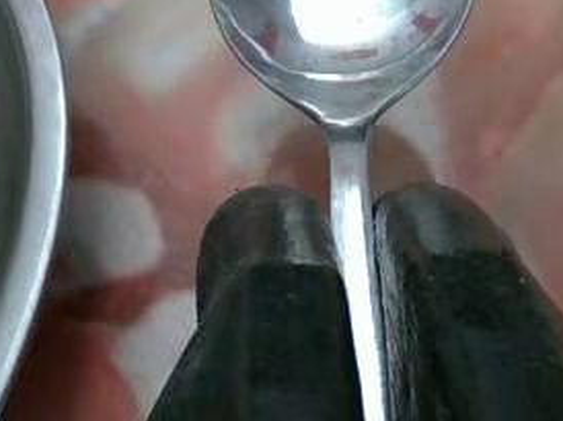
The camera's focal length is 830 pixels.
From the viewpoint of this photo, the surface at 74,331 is 13.1 cm away.
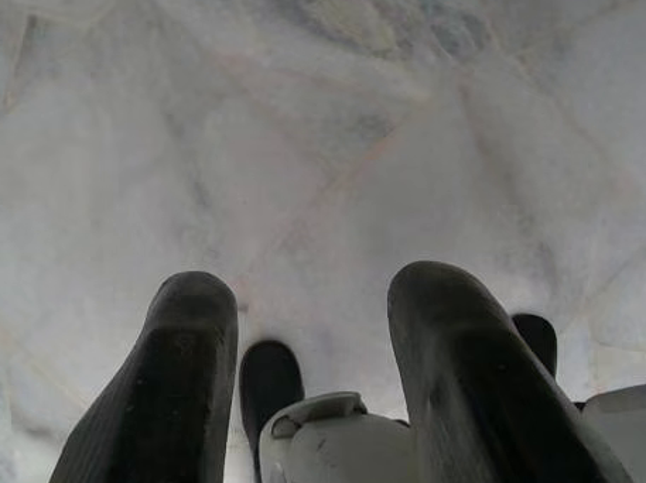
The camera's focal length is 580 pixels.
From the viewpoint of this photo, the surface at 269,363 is 64.1 cm away.
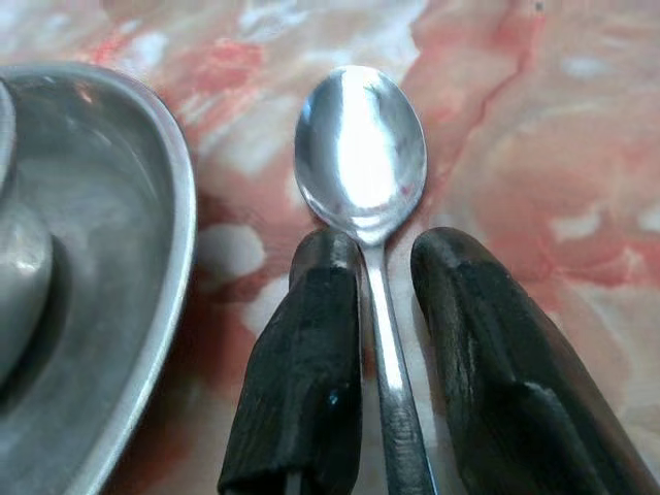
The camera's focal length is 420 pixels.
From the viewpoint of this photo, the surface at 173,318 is 8.1 cm away.
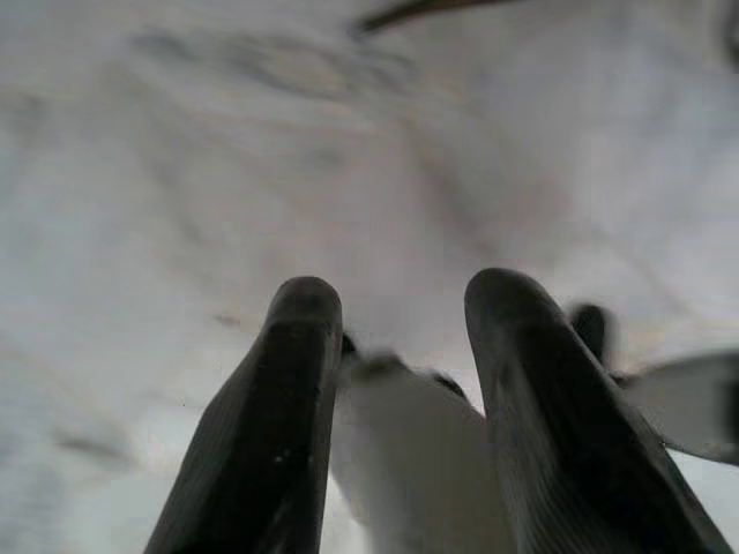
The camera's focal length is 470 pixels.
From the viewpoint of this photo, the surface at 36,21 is 76.6 cm away.
